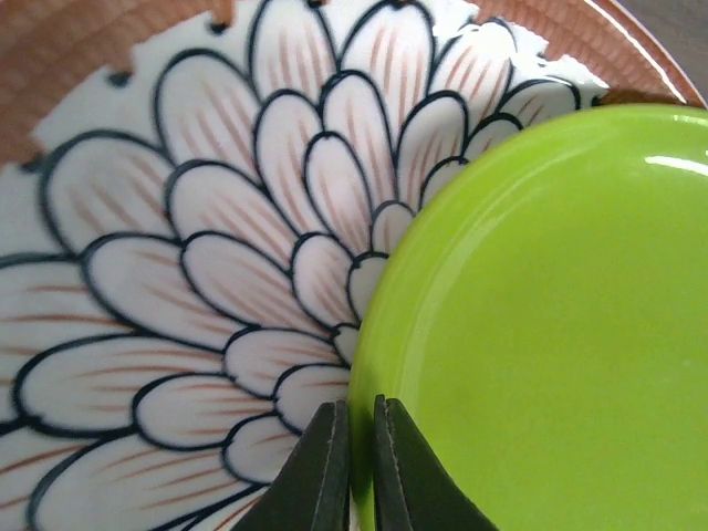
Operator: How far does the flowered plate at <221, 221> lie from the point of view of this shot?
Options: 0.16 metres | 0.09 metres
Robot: 0.09 metres
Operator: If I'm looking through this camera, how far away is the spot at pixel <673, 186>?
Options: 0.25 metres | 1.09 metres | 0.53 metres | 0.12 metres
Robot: 0.12 metres
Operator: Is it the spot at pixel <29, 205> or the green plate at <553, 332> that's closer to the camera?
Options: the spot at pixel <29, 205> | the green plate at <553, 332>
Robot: the spot at pixel <29, 205>
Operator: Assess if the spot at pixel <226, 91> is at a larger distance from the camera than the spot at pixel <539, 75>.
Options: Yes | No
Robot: No
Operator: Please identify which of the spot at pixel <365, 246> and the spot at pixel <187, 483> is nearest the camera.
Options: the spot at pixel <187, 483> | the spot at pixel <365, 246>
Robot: the spot at pixel <187, 483>
